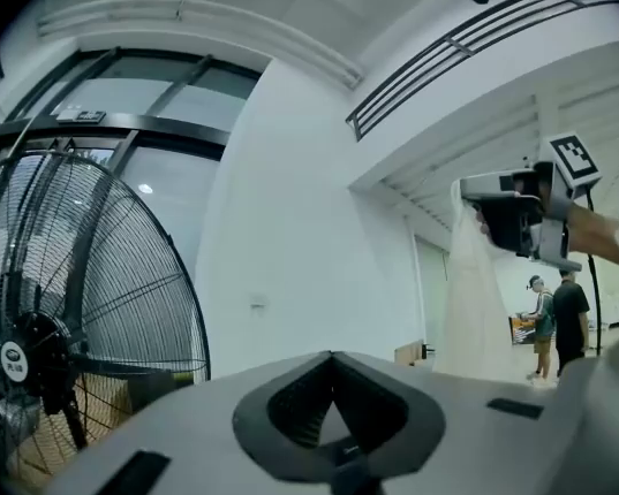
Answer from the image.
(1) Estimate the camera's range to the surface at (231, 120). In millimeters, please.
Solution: 1687 millimeters.
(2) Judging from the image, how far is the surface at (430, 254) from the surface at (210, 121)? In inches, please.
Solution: 152.7 inches.
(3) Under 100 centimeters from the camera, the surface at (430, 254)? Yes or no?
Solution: No.
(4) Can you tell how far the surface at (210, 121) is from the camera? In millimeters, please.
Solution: 1565 millimeters.
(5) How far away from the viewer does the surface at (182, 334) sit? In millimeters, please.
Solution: 1030 millimeters.
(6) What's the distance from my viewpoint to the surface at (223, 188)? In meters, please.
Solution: 1.147 meters.
